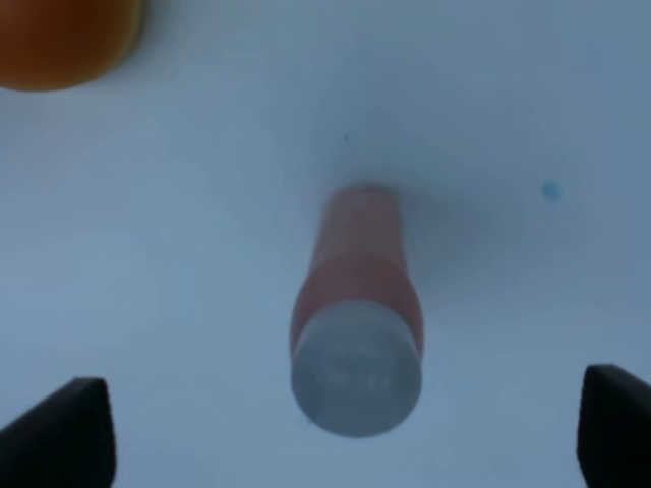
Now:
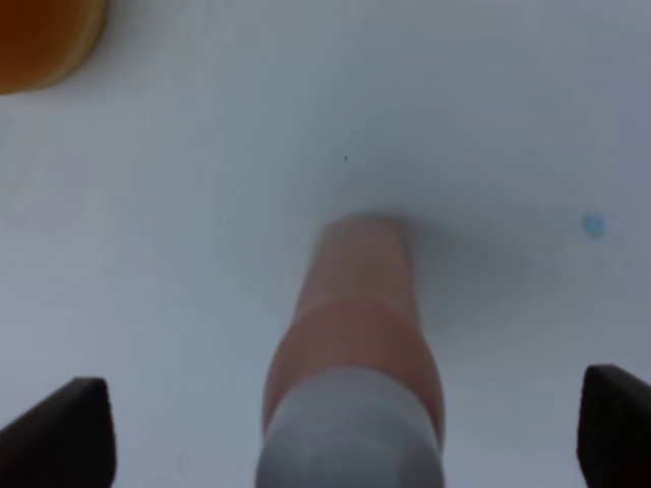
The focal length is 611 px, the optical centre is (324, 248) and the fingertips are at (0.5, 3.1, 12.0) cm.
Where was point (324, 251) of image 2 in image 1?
[330, 216]
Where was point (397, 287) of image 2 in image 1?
[387, 242]
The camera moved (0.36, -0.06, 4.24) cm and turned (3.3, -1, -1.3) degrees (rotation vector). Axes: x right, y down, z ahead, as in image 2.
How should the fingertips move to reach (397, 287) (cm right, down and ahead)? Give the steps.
In image 1: (387, 242)
Lens distortion: small
Without the rotation = (387, 242) rotated by (-3.3, 1, 1.3) degrees = (398, 279)
Shift in y = 279 - 287 = -8 px, too small to triangulate
Estimated depth ≈ 13.5 cm
Right of the camera = (x - centre x) · depth / focal length = (397 - 324) · 13.5 / 611 = 1.6 cm
Down from the camera = (y - centre y) · depth / focal length = (287 - 248) · 13.5 / 611 = 0.9 cm
Offset = (right, down, depth) - fingertips = (1.6, 0.9, 13.5) - (0.5, 3.1, 12.0) = (1.1, -2.2, 1.5) cm
Between the fingers? no
